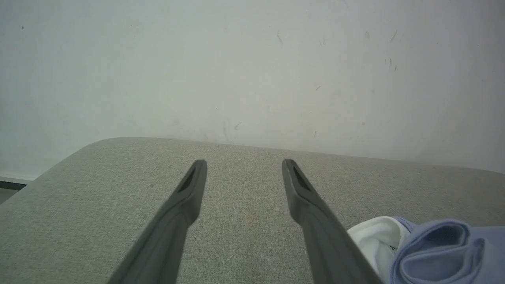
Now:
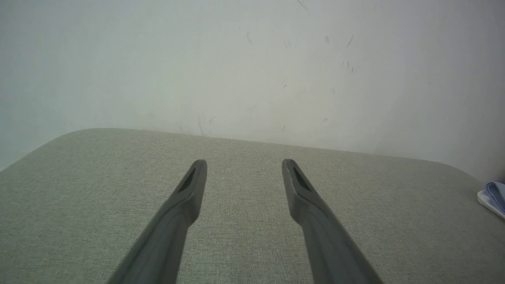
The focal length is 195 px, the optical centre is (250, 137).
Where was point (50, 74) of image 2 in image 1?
[74, 77]
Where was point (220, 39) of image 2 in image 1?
[246, 37]
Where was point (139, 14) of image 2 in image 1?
[162, 13]
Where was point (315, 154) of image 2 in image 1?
[355, 166]
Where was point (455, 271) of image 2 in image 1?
out of view
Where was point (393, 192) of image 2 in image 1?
[455, 217]
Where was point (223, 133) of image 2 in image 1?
[247, 138]
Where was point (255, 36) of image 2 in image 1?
[285, 33]
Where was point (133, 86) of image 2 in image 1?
[155, 89]
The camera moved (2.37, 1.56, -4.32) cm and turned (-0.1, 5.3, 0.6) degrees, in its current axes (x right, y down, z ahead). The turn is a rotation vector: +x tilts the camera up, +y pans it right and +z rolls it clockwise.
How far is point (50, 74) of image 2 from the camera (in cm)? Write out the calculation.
Same point in image 1: (74, 77)
Lens distortion: too large to triangulate
Estimated depth ~ 51.1 cm
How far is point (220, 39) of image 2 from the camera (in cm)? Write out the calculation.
Same point in image 1: (246, 37)
Lens distortion: small
Corrected for the turn = (246, 37) rotated by (0.1, -5.3, -0.6) degrees = (227, 36)
Parallax in x = 227 - 220 = 7 px, too small to triangulate
Estimated depth ~ 49.0 cm
